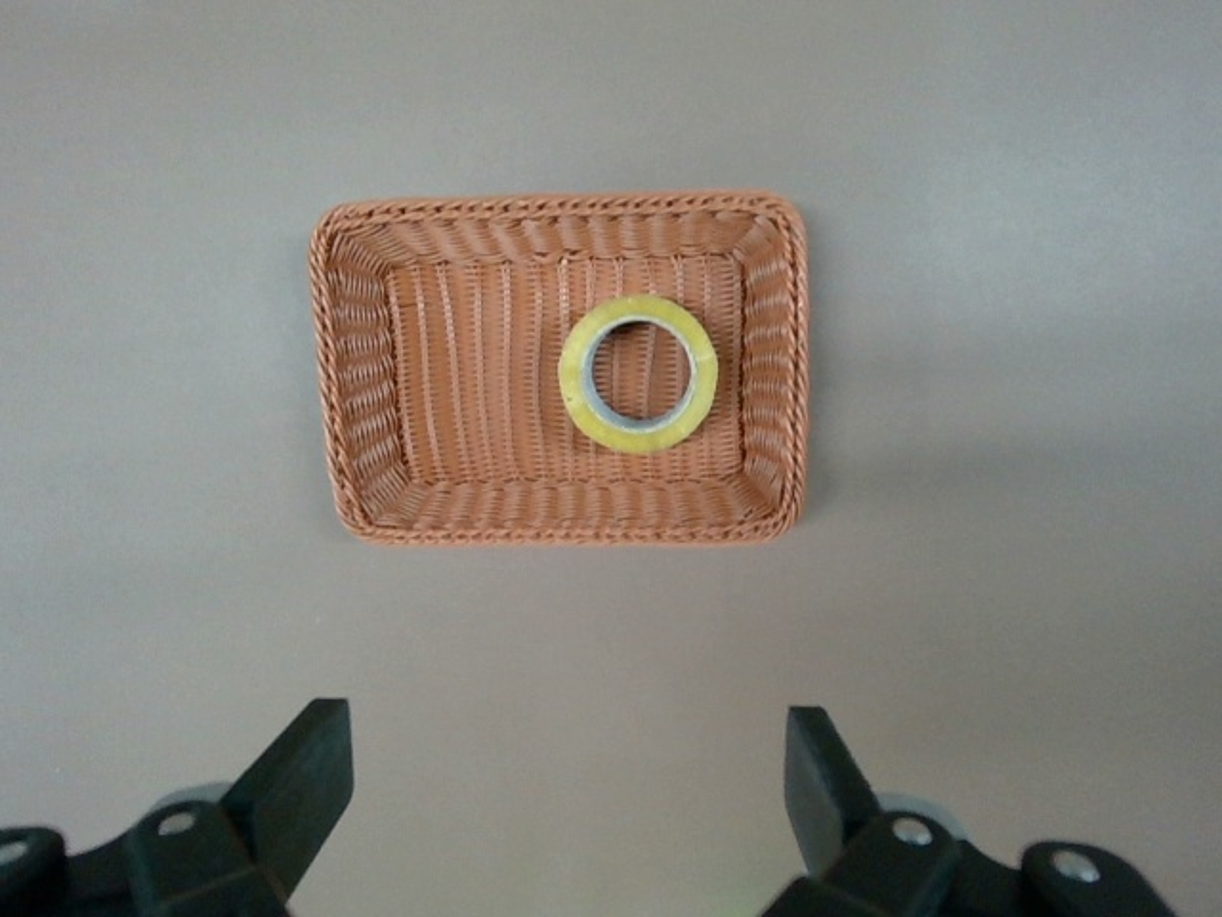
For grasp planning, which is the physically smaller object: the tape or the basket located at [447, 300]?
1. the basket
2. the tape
2.

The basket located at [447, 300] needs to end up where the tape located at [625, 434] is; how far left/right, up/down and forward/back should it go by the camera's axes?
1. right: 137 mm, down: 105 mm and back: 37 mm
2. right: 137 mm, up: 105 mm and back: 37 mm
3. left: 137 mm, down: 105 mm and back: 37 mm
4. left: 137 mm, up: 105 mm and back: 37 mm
1.

